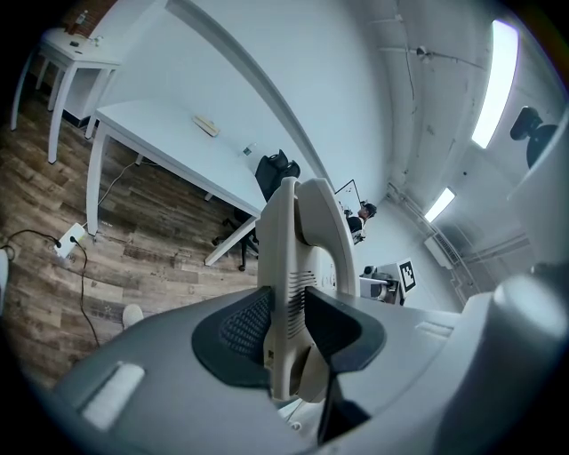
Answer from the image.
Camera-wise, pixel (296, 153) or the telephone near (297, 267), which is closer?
The telephone near (297, 267).
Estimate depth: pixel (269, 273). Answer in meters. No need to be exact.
About 0.11 meters.
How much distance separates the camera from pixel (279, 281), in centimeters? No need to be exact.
About 10 centimeters.
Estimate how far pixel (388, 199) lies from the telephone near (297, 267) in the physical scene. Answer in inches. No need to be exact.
About 192 inches.
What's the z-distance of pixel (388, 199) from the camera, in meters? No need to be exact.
About 3.66 meters.
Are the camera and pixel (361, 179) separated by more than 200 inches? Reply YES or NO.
NO.
